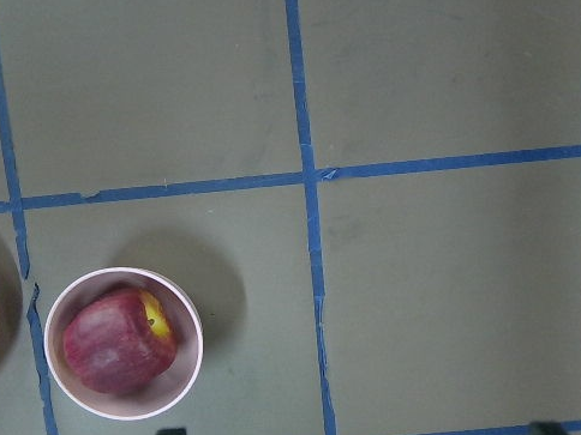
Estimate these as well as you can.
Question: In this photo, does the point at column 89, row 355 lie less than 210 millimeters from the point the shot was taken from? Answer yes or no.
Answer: no

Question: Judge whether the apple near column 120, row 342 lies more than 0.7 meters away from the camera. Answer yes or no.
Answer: no

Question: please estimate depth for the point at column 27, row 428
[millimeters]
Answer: 488 millimeters

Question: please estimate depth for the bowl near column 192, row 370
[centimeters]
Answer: 43.8 centimeters

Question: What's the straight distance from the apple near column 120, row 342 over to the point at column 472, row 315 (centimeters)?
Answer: 28.1 centimeters

